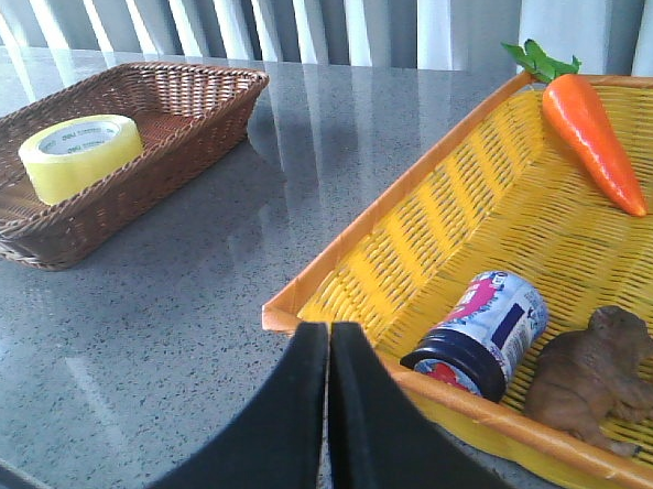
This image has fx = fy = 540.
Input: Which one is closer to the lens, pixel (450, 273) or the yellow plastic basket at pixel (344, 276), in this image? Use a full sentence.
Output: Between the yellow plastic basket at pixel (344, 276) and pixel (450, 273), the nearer to the camera turns out to be the yellow plastic basket at pixel (344, 276).
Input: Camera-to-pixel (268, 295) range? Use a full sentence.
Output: Seen from the camera, pixel (268, 295) lies at a depth of 41.2 centimetres.
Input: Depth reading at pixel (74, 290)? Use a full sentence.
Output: The distance from the camera to pixel (74, 290) is 44.6 centimetres.
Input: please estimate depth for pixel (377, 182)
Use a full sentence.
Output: The distance between the lens and pixel (377, 182) is 53.0 centimetres.
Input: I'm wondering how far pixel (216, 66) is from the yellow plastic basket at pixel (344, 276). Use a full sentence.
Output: In the real scene, the yellow plastic basket at pixel (344, 276) and pixel (216, 66) are separated by 44.5 centimetres, point to point.
